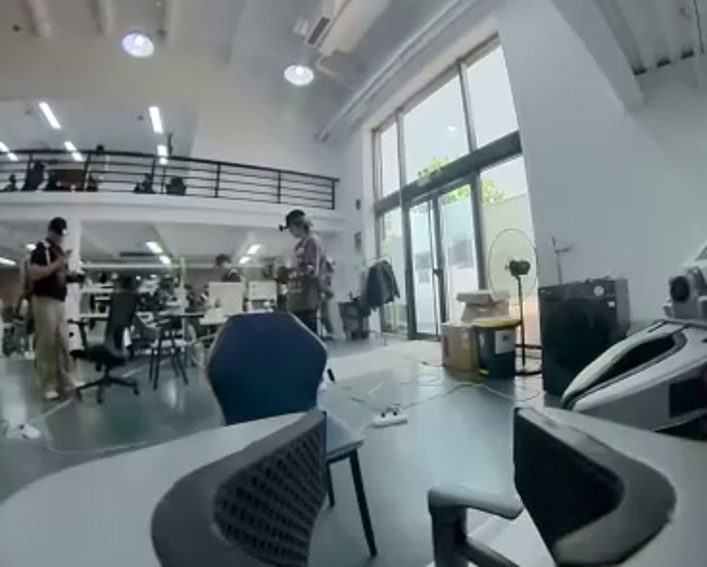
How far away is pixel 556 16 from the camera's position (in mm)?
1969

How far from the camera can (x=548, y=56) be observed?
2180mm

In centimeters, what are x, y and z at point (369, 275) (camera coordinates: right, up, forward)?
(28.3, 13.5, 514.2)

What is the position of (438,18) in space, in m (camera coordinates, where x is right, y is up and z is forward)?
(1.066, 3.983, 3.237)

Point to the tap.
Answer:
(458,539)

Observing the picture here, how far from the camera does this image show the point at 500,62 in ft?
10.065

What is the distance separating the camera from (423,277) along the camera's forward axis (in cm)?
485.2

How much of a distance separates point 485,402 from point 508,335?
0.756 m

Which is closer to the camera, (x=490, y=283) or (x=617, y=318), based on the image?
(x=617, y=318)

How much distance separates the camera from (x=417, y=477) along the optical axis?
4.068 feet

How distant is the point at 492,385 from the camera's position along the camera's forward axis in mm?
2308

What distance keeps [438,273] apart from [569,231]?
229.4 centimetres

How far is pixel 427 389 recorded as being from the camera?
247.7 centimetres

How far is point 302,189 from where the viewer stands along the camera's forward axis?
637.1cm

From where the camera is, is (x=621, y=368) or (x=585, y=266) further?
(x=585, y=266)

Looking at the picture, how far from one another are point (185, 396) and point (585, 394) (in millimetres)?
3270

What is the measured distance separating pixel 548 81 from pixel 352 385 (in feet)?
12.640

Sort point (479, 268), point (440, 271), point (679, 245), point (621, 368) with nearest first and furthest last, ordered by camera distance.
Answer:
1. point (621, 368)
2. point (679, 245)
3. point (479, 268)
4. point (440, 271)
